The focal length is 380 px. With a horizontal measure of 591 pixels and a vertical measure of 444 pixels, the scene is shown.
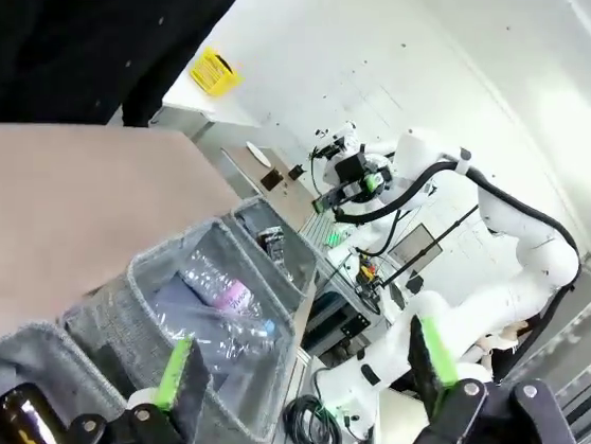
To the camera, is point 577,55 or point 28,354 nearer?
point 28,354

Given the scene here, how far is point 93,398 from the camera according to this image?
0.26 meters

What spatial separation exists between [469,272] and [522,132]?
4.683ft

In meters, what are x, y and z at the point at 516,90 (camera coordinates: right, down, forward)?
(1.822, -1.097, 2.692)

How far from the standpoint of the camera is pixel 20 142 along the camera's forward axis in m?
0.45

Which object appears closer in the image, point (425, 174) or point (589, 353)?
point (425, 174)

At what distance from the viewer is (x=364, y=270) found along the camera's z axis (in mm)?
2072

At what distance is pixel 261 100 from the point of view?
346.9 cm

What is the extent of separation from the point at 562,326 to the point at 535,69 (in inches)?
91.98

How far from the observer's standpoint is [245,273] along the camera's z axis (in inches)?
22.76

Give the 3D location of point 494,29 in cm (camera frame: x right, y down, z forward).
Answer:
(144.4, -141.1, 229.6)

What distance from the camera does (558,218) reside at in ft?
10.52

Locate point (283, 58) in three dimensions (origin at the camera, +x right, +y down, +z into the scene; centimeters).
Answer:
(-10.8, -151.6, 335.8)

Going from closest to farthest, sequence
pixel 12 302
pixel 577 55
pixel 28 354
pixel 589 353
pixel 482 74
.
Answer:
pixel 28 354
pixel 12 302
pixel 577 55
pixel 589 353
pixel 482 74

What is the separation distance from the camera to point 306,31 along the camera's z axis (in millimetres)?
3269

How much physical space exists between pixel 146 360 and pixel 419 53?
3.55m

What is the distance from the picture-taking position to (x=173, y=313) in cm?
48.5

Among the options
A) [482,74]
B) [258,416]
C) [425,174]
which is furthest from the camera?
[482,74]

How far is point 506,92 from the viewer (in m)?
2.87

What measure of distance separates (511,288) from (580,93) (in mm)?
2008

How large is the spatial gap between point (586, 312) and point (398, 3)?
3364 mm

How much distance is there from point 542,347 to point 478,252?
1132mm

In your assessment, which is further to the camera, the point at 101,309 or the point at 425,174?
the point at 425,174
